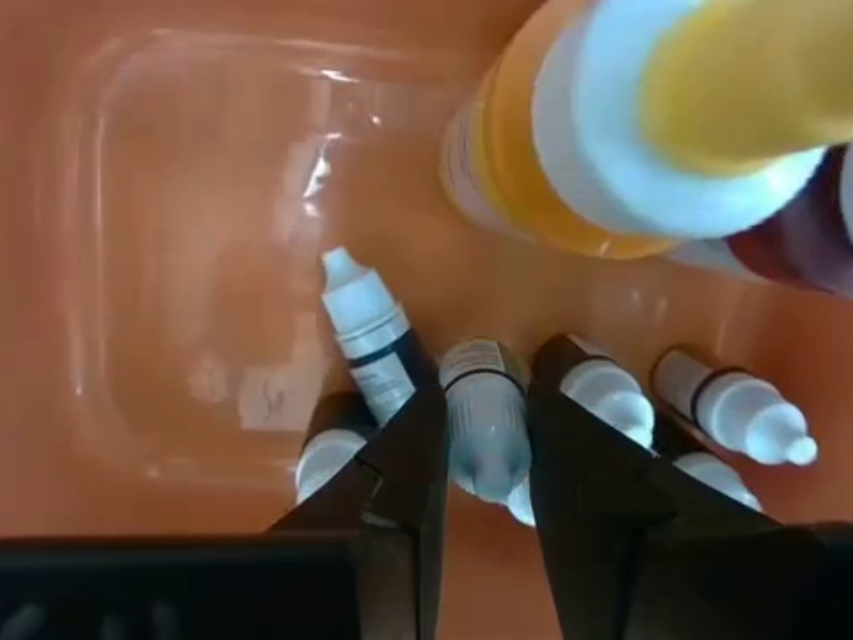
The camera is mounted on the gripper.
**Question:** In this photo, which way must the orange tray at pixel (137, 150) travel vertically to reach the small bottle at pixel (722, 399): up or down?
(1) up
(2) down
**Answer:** (2) down

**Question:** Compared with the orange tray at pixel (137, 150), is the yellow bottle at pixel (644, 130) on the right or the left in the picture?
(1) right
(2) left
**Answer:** (1) right

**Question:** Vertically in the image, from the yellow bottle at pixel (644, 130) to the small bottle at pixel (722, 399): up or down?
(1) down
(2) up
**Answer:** (1) down

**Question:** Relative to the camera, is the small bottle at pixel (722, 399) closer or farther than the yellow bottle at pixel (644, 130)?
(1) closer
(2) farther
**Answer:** (2) farther

